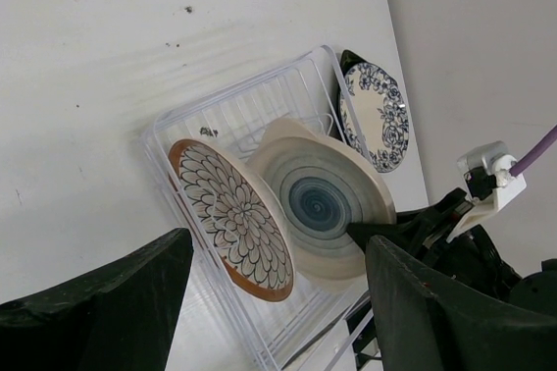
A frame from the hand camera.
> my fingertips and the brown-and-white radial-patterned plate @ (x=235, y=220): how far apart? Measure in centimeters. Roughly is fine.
32 cm
